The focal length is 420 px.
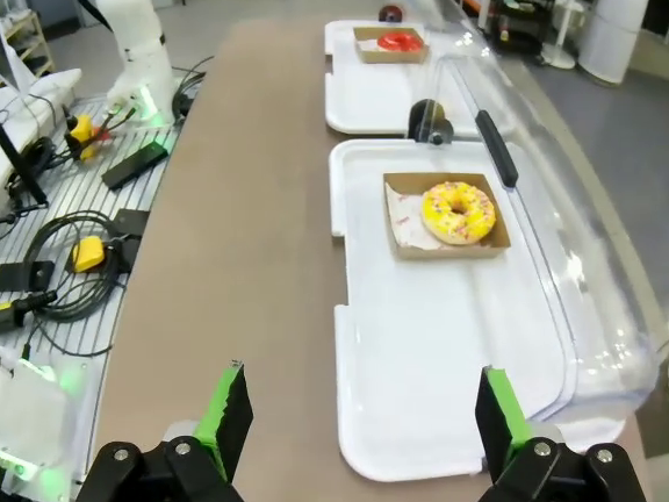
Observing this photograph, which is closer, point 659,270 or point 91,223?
point 91,223

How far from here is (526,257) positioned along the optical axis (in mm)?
490

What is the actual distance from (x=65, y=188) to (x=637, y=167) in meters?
2.648

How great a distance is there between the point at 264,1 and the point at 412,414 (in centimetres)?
392.8

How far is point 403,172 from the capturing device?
0.547 m

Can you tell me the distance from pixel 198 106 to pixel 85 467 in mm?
634

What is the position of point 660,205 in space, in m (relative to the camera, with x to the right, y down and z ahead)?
(1.760, -0.257, 1.793)

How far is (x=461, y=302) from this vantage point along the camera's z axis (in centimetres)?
45.4

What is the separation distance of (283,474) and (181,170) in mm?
461

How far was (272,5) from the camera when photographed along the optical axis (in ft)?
10.785

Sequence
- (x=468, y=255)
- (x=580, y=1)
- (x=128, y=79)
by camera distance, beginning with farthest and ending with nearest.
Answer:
(x=580, y=1), (x=128, y=79), (x=468, y=255)

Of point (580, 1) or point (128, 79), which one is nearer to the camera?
point (128, 79)

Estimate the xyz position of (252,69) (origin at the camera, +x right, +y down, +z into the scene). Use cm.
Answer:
(-16.9, -37.3, 80.3)

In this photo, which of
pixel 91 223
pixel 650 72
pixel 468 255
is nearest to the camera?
pixel 468 255

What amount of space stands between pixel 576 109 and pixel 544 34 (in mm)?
1033

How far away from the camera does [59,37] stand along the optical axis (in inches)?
130.93

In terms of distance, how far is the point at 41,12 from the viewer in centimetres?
310.7

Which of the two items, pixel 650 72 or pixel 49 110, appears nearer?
pixel 49 110

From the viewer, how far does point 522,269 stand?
48.0 cm

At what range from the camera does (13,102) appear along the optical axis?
2.987 feet

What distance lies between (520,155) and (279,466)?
1.154 ft

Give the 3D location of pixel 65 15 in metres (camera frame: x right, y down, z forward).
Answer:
(-2.777, -2.434, 3.230)

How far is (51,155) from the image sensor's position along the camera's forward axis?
82.8 cm
